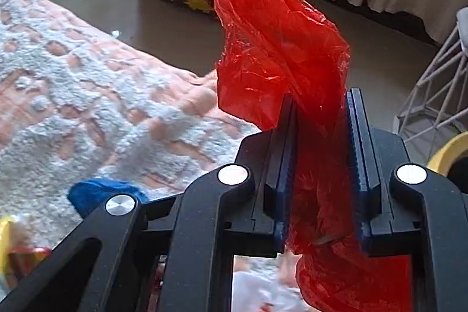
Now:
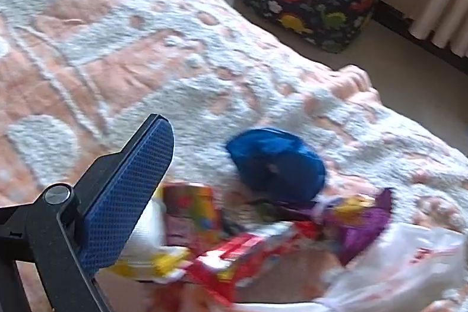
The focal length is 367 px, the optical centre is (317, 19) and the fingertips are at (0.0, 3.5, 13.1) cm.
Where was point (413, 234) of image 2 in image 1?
[255, 285]
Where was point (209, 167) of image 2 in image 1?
[63, 217]
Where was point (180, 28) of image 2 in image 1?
[29, 66]
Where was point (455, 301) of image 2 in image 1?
out of view
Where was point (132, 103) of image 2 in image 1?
out of view
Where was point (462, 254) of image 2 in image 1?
out of view
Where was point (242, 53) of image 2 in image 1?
[90, 82]
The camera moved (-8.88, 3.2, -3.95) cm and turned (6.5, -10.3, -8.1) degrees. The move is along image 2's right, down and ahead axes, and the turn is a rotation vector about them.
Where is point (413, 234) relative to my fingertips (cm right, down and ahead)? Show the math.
In image 1: (255, 285)
Lens distortion: too large to triangulate
Depth ≈ 19.1 cm
Right of the camera ≈ 5.9 cm
Down from the camera ≈ 13.1 cm
From the fingertips = (right, down, depth) - fingertips = (5.9, 13.1, 19.1) - (0.0, 3.5, 13.1) = (5.9, 9.6, 6.0) cm
Would the fingertips close on that exact spot? no
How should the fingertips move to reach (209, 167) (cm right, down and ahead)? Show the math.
In image 1: (63, 217)
Lens distortion: too large to triangulate
Depth ≈ 24.0 cm
Right of the camera ≈ -7.7 cm
Down from the camera ≈ 10.6 cm
From the fingertips = (right, down, depth) - fingertips = (-7.7, 10.6, 24.0) - (0.0, 3.5, 13.1) = (-7.7, 7.1, 10.9) cm
Would the fingertips close on that exact spot? no
